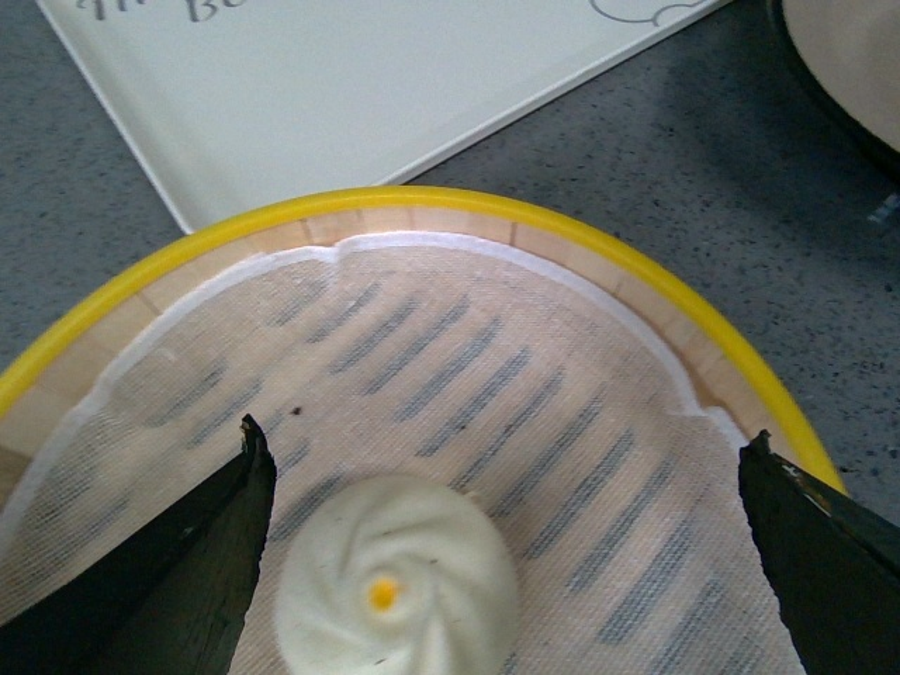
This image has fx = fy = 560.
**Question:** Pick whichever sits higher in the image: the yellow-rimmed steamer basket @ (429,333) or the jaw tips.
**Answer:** the yellow-rimmed steamer basket @ (429,333)

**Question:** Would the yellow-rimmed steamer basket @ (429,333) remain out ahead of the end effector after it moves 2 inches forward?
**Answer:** yes

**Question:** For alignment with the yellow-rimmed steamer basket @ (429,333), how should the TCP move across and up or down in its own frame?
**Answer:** 0.6 inches to the left; 0.8 inches down

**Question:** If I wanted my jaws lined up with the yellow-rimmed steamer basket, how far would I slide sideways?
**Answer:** 0.6 inches to the left

